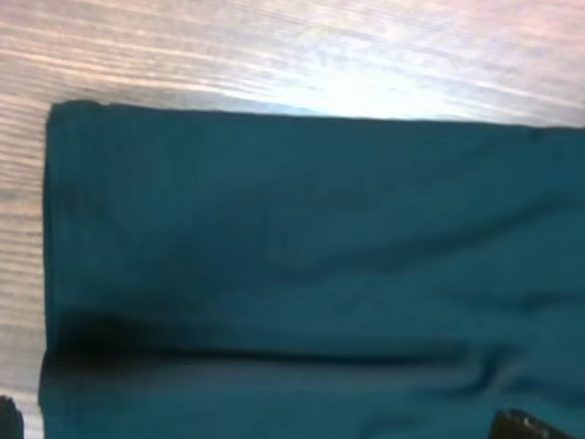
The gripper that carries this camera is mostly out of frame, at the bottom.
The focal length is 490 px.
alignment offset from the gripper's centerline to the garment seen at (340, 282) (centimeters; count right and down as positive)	[5.7, 9.2]
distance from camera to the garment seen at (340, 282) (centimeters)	33.0
